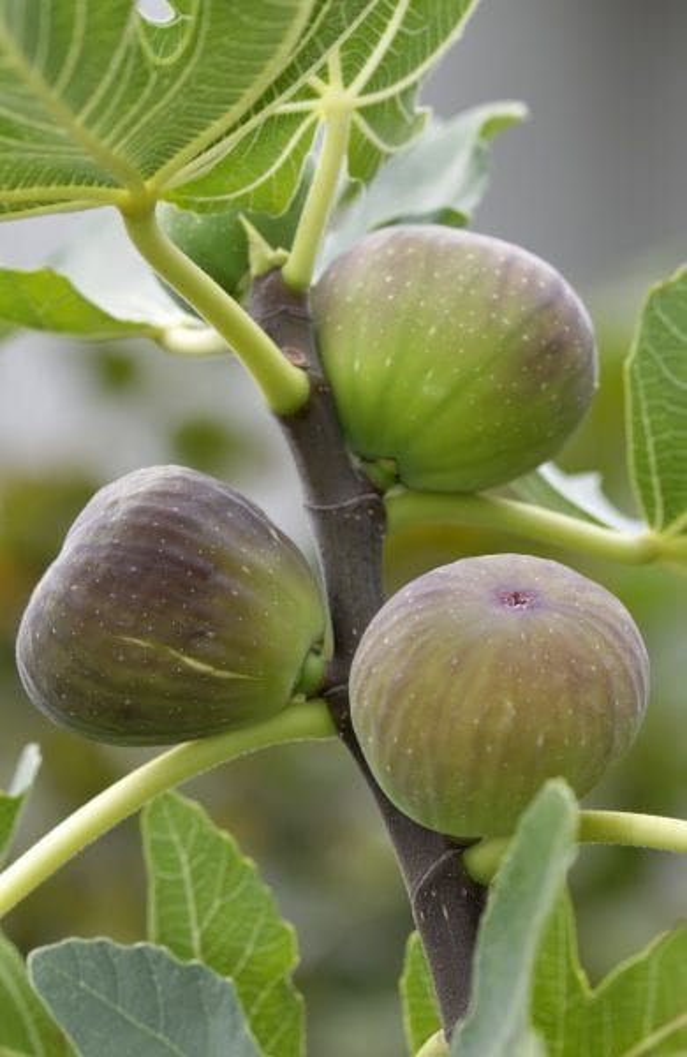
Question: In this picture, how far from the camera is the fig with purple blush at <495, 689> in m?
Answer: 0.399 metres

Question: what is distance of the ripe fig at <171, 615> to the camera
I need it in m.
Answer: 0.425 metres

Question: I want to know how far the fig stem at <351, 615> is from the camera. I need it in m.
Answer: 0.441 metres

